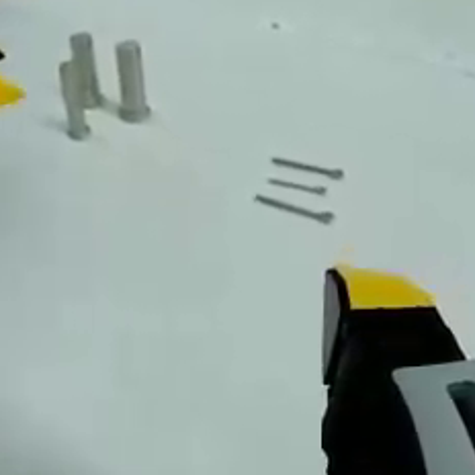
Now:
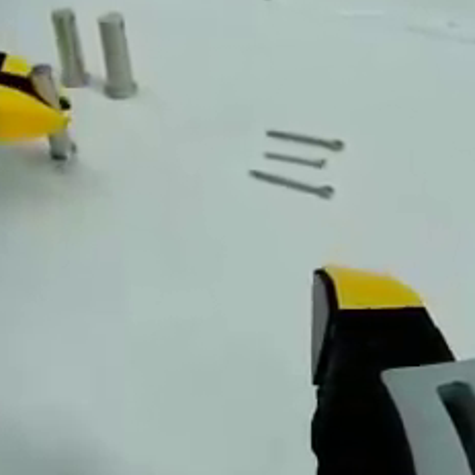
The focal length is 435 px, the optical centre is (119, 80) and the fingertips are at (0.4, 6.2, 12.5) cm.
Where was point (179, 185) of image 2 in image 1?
[187, 206]
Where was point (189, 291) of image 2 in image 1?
[196, 307]
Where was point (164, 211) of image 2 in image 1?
[173, 231]
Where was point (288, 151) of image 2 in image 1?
[291, 178]
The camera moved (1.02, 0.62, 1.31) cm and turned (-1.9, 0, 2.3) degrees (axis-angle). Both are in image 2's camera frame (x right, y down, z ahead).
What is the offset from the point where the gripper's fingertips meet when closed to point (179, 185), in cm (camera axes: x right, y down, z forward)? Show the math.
Same point in image 1: (187, 206)
Lens distortion: too large to triangulate
Depth ≈ 25.3 cm
Right of the camera = (x - centre x) * depth / focal length = (179 - 119) * 25.3 / 435 = 3.5 cm
Down from the camera = (y - centre y) * depth / focal length = (185 - 80) * 25.3 / 435 = 6.1 cm
From the fingertips = (right, down, depth) - fingertips = (3.5, 6.1, 25.3) - (0.4, 6.2, 12.5) = (3.1, -0.1, 12.8) cm
Would closing now pinch that exact spot? no
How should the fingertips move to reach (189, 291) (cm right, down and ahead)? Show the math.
Same point in image 1: (196, 307)
Lens distortion: too large to triangulate
Depth ≈ 18.8 cm
Right of the camera ≈ 3.3 cm
Down from the camera ≈ 10.0 cm
From the fingertips = (right, down, depth) - fingertips = (3.3, 10.0, 18.8) - (0.4, 6.2, 12.5) = (2.9, 3.8, 6.3) cm
Would closing now pinch that exact spot? no
